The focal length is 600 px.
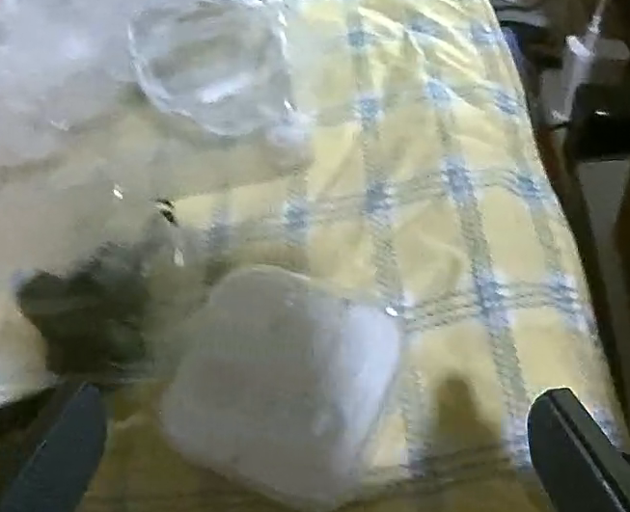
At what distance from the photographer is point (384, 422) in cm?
15.8

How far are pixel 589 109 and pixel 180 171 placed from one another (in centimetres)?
26.9

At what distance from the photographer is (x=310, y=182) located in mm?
212

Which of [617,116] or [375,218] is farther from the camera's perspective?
[617,116]

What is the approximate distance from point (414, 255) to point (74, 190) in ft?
0.482

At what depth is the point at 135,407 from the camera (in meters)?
0.176

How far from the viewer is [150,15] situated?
0.737 ft

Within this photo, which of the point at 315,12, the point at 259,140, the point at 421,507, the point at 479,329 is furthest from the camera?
the point at 315,12

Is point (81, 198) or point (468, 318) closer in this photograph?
point (468, 318)

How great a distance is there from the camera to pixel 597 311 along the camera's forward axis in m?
0.245

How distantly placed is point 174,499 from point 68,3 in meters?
0.192

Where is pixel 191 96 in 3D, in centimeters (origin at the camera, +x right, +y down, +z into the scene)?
(-4.8, -6.1, 22.1)

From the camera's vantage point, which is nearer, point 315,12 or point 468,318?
point 468,318

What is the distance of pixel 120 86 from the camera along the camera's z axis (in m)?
0.227

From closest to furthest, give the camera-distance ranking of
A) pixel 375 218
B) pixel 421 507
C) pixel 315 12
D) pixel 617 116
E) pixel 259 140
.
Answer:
pixel 421 507 < pixel 375 218 < pixel 259 140 < pixel 315 12 < pixel 617 116

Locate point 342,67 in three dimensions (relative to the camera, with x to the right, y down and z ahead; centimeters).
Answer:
(1.2, -8.1, 24.5)

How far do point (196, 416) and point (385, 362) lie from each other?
0.054 meters

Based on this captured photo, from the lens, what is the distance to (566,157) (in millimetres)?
377

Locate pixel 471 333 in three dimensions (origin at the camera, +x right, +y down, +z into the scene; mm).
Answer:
(45, 22, 166)

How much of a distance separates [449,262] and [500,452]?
0.061 metres

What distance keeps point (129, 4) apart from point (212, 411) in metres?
0.167

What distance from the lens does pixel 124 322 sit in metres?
0.176

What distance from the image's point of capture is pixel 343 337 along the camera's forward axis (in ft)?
0.530
